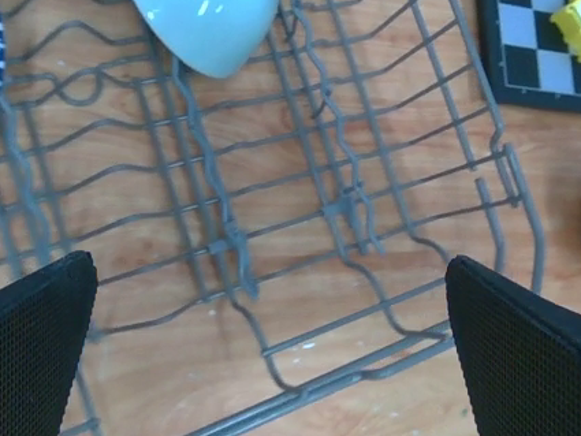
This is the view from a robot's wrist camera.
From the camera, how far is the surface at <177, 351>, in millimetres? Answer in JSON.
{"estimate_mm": 366}
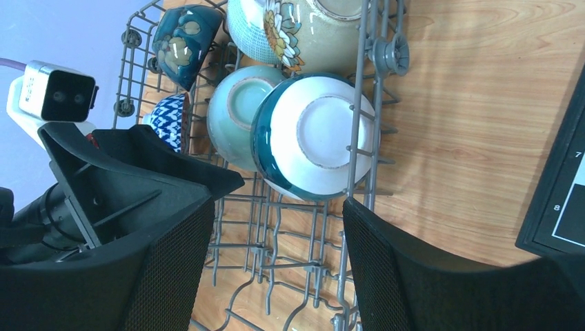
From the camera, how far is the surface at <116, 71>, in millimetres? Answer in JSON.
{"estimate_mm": 642}
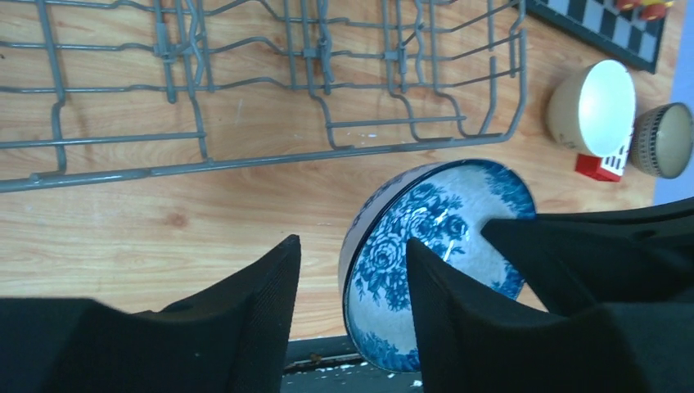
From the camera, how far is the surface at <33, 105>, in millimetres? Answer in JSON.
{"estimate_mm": 242}
